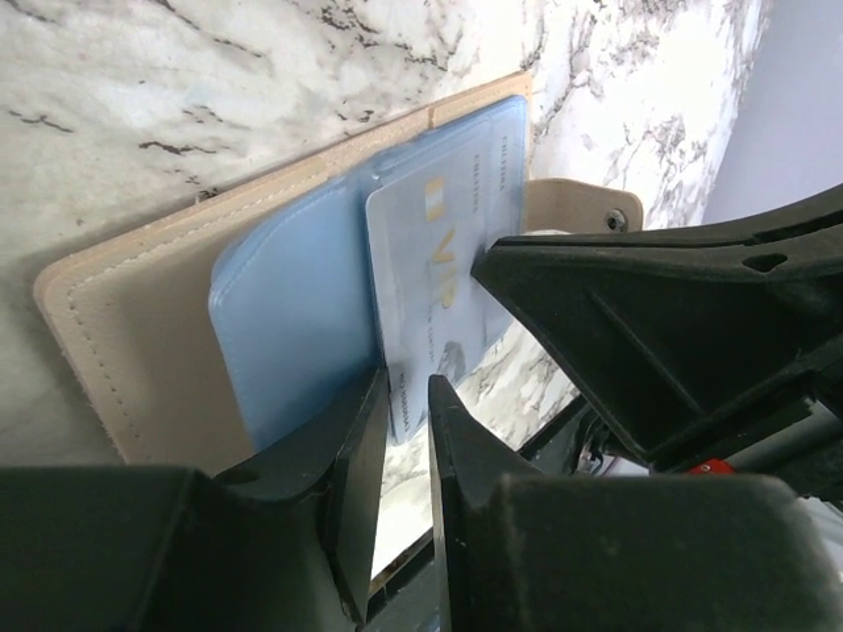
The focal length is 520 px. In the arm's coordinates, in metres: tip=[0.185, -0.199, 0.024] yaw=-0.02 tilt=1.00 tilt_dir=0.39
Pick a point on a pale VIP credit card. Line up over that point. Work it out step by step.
Pale VIP credit card: pixel (443, 204)
Going straight down, the gripper lands at: (364, 370)
Gap right in the image: about 0.025 m
Gap up in the image: about 0.047 m
Image right, in the arm's axes = (cos(yaw), sin(yaw)) = (cos(-0.02), sin(-0.02)) = (1.000, -0.020)
Image up, in the arm's axes = (-sin(yaw), cos(yaw)) = (0.020, 1.000)
Move = gap right * image right + gap up * image up = 0.025 * (1.000, -0.020) + 0.047 * (0.020, 1.000) = (0.026, 0.046) m
Target = tip + move = (0.185, -0.199) + (0.026, 0.046) = (0.211, -0.153) m
Distance to move = sqrt(0.026^2 + 0.046^2) = 0.053 m
Lined up to begin with (within 0.02 m)? 0.053 >= 0.02, so no
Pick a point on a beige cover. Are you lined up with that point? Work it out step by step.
Beige cover: pixel (124, 303)
Going straight down, the gripper lands at: (364, 370)
Gap right in the image: about -0.060 m
Gap up in the image: about 0.051 m
Image right, in the arm's axes = (cos(yaw), sin(yaw)) = (cos(-0.02), sin(-0.02)) = (1.000, -0.020)
Image up, in the arm's axes = (-sin(yaw), cos(yaw)) = (0.020, 1.000)
Move = gap right * image right + gap up * image up = -0.060 * (1.000, -0.020) + 0.051 * (0.020, 1.000) = (-0.059, 0.052) m
Target = tip + move = (0.185, -0.199) + (-0.059, 0.052) = (0.126, -0.147) m
Distance to move = sqrt((-0.059)^2 + 0.052^2) = 0.079 m
Lined up (within 0.02 m)? 0.079 >= 0.02, so no
